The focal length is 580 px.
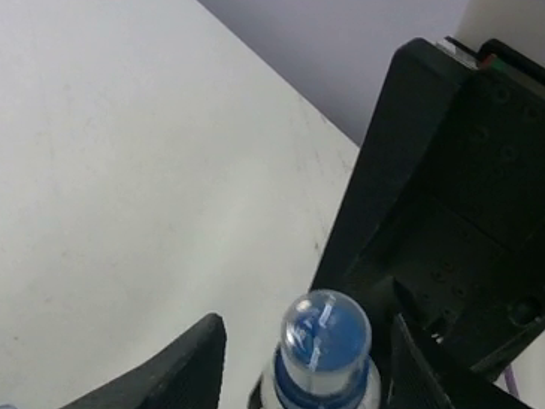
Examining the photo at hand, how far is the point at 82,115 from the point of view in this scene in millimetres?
507

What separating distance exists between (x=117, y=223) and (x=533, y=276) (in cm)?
37.1

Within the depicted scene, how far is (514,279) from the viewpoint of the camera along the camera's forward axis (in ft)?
0.499

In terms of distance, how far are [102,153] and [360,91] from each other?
362mm

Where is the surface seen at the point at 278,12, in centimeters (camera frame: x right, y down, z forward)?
(0.9, -22.7, 71.6)

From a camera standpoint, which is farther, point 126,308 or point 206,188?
point 206,188

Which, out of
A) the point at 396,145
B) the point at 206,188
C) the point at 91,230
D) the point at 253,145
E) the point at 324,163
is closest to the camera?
the point at 396,145

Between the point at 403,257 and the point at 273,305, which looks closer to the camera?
the point at 403,257

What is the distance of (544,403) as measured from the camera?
677 mm

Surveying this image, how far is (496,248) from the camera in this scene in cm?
17.0

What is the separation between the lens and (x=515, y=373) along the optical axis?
26.48 inches

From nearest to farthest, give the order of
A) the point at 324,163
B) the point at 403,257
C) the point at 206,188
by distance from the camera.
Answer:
the point at 403,257
the point at 206,188
the point at 324,163

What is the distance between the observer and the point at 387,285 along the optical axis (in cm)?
19.8

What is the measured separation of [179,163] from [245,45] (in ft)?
0.762

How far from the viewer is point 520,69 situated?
158 millimetres

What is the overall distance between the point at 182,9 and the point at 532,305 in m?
0.598

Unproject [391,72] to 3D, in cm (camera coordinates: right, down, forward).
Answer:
(3.3, -3.6, 16.0)

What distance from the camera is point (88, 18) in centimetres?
57.5

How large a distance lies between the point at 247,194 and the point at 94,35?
0.201 m

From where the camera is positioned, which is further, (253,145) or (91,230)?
(253,145)

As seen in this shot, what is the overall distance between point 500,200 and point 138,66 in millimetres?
476

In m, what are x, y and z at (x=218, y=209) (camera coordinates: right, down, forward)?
(-0.048, 0.006, 0.539)

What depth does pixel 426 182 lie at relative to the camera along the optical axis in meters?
0.178
